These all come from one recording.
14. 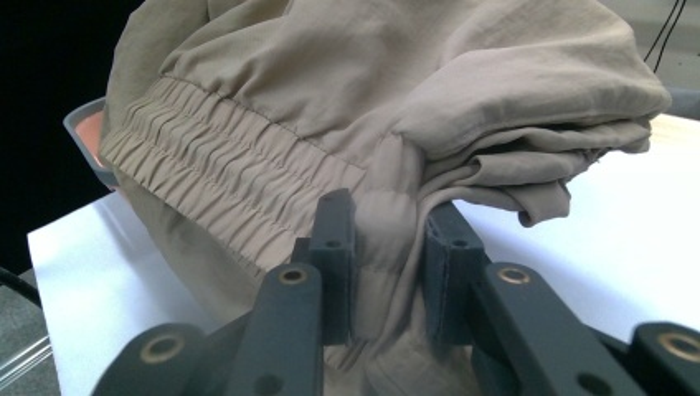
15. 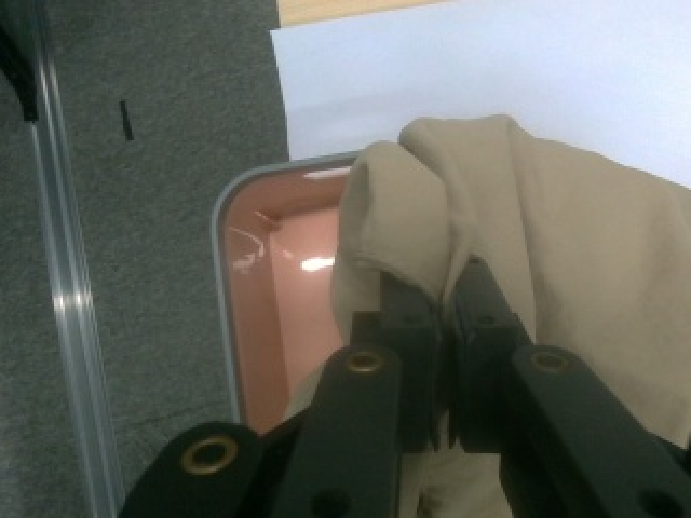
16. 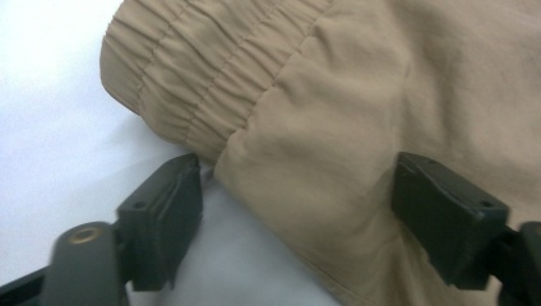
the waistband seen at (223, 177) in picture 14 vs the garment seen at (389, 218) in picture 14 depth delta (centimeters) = 7.6
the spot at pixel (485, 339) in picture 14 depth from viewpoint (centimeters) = 7.1
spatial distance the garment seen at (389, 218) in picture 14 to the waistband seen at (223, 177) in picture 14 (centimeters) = 10.3
